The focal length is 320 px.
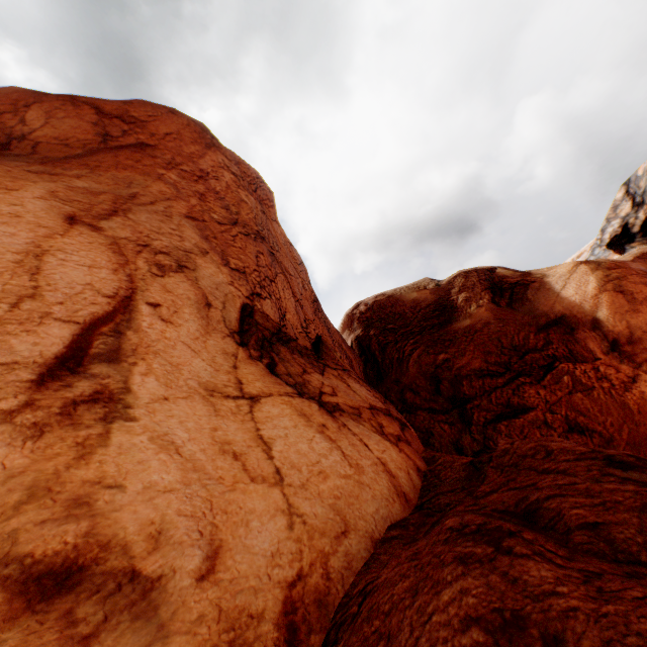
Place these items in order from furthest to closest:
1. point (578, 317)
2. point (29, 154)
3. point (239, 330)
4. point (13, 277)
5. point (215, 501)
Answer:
point (578, 317) → point (29, 154) → point (239, 330) → point (13, 277) → point (215, 501)

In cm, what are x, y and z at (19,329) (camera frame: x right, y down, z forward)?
(-401, 7, 427)

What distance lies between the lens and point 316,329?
37.9 ft

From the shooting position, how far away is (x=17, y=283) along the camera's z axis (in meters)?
4.59

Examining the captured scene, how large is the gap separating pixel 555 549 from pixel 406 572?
4.50 feet

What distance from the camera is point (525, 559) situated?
2549 millimetres

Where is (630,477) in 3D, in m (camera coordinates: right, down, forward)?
(3.14, 1.58, 3.31)

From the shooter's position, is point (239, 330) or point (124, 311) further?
point (239, 330)

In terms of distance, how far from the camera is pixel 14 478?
3189 mm

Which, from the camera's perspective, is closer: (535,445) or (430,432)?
(535,445)

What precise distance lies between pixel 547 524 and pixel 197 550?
355cm

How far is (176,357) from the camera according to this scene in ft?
17.7

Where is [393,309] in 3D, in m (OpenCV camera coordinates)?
(4.27, -0.83, 19.66)

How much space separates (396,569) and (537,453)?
239 centimetres

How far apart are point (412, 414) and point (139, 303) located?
46.5ft

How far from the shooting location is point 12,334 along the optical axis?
13.8ft

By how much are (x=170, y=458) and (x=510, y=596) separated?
11.9 ft

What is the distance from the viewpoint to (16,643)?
105 inches

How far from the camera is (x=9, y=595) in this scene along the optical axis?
9.27 ft

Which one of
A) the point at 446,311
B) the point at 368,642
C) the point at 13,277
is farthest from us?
the point at 446,311

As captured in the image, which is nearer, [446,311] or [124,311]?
[124,311]

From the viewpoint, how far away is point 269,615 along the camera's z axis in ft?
11.3

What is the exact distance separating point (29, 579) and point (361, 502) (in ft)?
12.5
